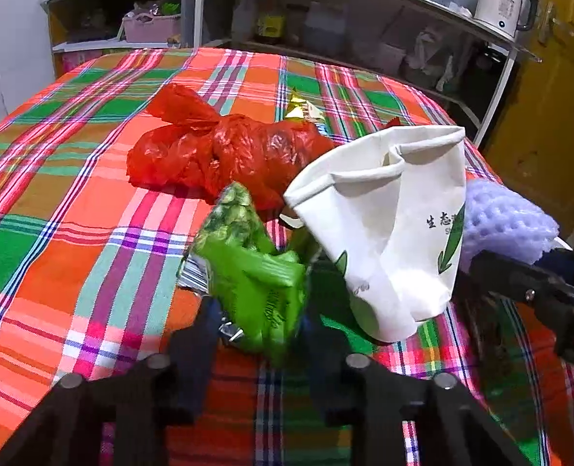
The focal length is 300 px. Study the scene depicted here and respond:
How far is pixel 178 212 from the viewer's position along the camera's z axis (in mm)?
159

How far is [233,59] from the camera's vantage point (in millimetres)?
362

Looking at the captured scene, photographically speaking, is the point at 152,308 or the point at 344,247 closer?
the point at 344,247

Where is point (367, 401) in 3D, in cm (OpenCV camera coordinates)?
(2.1, 4.2, 6.4)

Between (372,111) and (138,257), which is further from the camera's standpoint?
(372,111)

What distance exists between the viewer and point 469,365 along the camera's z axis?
0.404 ft

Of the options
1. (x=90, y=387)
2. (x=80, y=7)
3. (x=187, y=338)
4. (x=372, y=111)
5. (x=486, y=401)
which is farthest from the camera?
(x=80, y=7)

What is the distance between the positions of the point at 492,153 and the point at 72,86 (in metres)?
1.275

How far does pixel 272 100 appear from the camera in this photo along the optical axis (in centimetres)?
28.5

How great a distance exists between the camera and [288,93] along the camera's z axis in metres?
0.309

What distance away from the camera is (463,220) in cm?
12.1

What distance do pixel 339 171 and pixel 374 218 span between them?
0.023 metres

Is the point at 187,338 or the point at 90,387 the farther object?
the point at 187,338

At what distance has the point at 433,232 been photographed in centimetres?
12.0

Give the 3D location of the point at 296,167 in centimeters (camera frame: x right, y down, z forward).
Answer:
(0.5, -3.2, 14.4)

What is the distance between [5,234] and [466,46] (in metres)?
1.459

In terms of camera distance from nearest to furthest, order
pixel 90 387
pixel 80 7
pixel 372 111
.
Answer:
1. pixel 90 387
2. pixel 372 111
3. pixel 80 7

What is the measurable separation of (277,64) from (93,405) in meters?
0.419

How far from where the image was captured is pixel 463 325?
141 millimetres

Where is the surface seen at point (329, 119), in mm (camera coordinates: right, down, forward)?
(44, -114, 282)

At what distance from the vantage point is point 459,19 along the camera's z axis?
586 mm

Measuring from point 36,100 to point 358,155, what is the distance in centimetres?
38.6

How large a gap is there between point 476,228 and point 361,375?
0.090 metres
